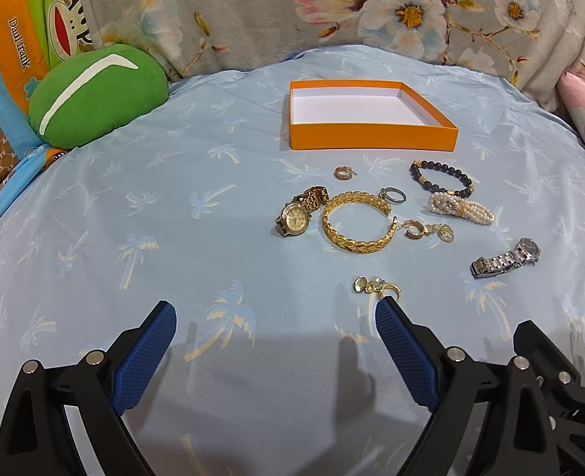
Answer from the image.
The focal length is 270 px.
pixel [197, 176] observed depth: 0.262 m
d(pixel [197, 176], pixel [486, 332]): 0.289 m
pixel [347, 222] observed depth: 0.200 m
